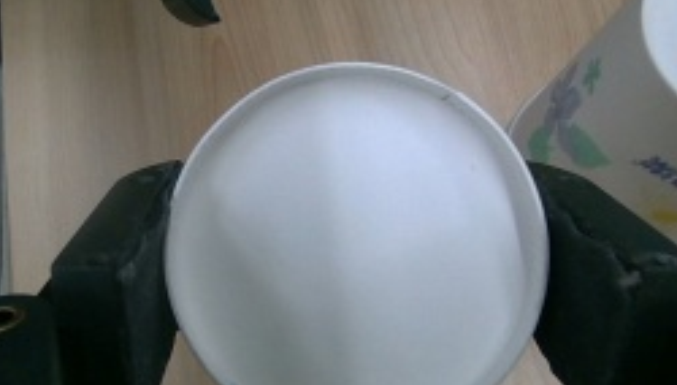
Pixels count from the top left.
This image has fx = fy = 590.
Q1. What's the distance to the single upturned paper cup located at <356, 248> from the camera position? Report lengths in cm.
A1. around 7 centimetres

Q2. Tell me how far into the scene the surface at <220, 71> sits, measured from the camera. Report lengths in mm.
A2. around 320 millimetres

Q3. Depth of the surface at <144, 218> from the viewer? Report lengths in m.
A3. around 0.07 metres

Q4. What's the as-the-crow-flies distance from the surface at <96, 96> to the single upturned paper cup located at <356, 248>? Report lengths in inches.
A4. around 11 inches

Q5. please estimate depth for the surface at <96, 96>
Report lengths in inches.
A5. around 13 inches

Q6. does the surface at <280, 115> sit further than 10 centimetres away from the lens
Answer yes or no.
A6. no

